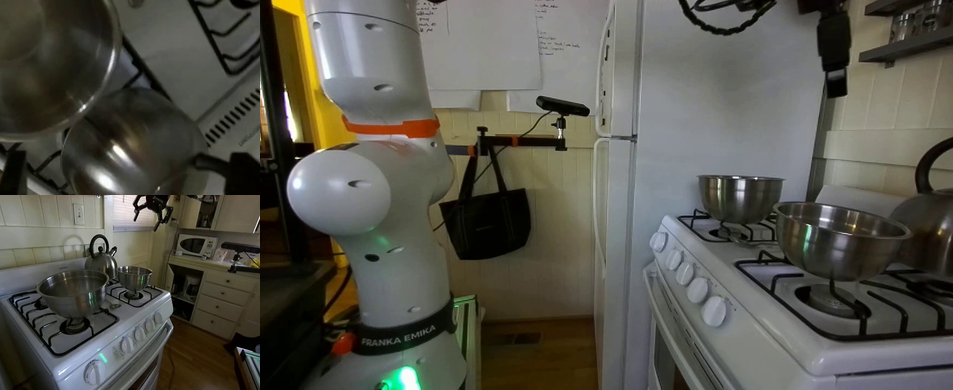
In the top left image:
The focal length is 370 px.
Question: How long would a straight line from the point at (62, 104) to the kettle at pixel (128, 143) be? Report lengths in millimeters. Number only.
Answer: 102

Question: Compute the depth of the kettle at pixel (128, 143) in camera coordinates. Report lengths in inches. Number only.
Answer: 17.7

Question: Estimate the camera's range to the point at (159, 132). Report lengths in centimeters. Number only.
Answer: 46.3

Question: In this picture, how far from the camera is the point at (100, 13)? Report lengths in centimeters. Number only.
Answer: 35.7

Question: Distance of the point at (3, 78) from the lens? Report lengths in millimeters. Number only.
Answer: 397

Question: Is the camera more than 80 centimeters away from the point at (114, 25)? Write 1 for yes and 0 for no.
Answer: 0

